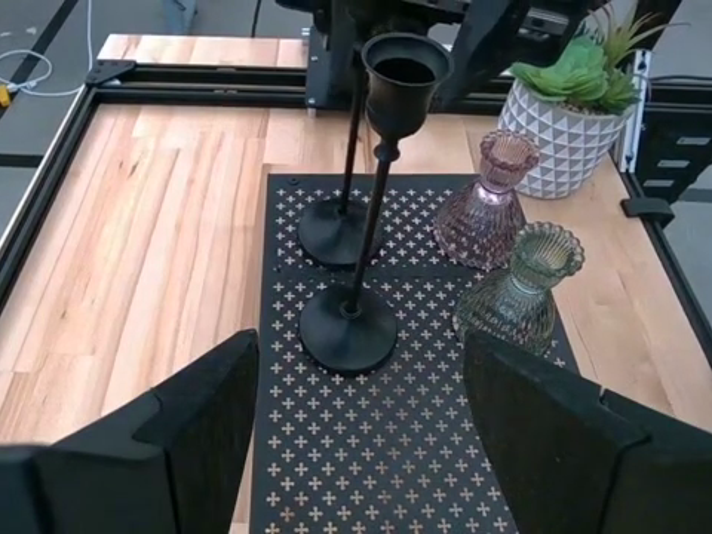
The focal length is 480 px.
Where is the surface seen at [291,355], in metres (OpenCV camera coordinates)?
(-0.044, 0.060, 0.322)

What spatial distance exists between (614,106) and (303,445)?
0.483m

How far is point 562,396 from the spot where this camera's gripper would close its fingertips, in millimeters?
46

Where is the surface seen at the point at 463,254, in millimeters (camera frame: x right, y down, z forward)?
(81, -9, 374)

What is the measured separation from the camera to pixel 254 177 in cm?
60.9

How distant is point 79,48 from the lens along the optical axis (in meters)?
2.246

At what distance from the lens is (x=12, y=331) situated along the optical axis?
453 mm

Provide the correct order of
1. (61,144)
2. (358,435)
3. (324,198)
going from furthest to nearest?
(61,144) > (324,198) > (358,435)

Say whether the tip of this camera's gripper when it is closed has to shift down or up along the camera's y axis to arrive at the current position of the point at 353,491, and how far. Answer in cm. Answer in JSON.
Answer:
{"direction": "down", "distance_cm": 11.0}

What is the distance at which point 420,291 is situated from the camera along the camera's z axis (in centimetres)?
36.2

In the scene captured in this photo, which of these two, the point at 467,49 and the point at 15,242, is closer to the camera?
the point at 467,49

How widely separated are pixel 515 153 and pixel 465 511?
0.225 m

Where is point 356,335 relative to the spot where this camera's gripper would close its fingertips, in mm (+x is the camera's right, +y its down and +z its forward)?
(-2, 26, 214)

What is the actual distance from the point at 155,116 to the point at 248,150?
155 millimetres

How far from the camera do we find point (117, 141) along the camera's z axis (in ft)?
2.058

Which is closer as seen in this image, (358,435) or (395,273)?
(358,435)

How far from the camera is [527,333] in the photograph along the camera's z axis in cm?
31.9

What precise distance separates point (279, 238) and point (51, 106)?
213.5 cm

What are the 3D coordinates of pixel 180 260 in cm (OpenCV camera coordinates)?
(-19.6, -0.7, 52.3)

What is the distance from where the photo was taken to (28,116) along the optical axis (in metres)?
1.921

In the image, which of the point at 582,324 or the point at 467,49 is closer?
the point at 467,49

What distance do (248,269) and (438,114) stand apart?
0.380 meters

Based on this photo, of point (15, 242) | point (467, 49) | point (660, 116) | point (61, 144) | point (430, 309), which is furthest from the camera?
point (660, 116)

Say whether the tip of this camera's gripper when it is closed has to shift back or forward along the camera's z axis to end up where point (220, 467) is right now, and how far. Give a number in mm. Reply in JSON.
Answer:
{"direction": "back", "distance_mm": 33}

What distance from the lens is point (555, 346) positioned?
0.345m

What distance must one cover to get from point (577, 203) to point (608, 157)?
0.373ft

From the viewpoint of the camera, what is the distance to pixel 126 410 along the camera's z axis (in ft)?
0.219
